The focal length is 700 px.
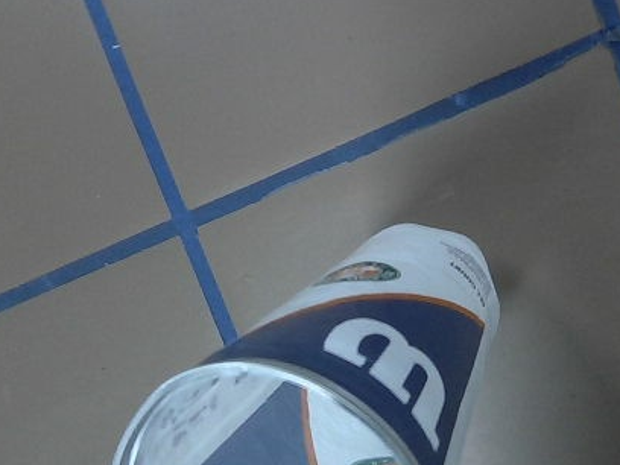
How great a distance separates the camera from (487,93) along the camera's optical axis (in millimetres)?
347

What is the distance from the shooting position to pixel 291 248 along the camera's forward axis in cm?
38.5

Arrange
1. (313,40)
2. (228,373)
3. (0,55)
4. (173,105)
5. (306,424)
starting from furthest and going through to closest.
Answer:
(0,55)
(173,105)
(313,40)
(306,424)
(228,373)

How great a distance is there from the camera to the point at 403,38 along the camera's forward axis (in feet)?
1.171

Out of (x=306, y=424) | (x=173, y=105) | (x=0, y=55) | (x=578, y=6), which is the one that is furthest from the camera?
(x=0, y=55)

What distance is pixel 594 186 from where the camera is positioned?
334 mm

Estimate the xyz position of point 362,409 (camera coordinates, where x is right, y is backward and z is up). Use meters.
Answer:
(0.011, -0.150, -0.038)

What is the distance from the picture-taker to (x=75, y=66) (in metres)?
0.414

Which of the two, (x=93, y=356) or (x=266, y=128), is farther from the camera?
(x=93, y=356)

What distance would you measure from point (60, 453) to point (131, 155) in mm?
191

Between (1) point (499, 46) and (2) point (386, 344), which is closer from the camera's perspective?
(2) point (386, 344)

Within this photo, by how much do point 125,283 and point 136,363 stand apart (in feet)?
0.158

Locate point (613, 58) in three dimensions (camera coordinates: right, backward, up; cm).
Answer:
(14.3, -32.7, 8.3)

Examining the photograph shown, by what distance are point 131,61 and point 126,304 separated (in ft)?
0.449

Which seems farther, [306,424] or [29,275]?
[29,275]

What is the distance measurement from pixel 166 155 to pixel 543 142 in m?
0.203

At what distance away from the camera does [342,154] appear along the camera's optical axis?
0.372m

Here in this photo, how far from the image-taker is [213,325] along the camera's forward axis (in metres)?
0.404

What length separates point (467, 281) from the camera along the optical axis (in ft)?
0.802

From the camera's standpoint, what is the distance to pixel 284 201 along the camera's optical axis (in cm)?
38.4

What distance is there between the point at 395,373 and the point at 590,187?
0.213 m

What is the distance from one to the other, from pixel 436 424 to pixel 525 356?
206 millimetres

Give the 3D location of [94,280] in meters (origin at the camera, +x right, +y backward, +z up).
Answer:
(-0.125, -0.424, -0.029)
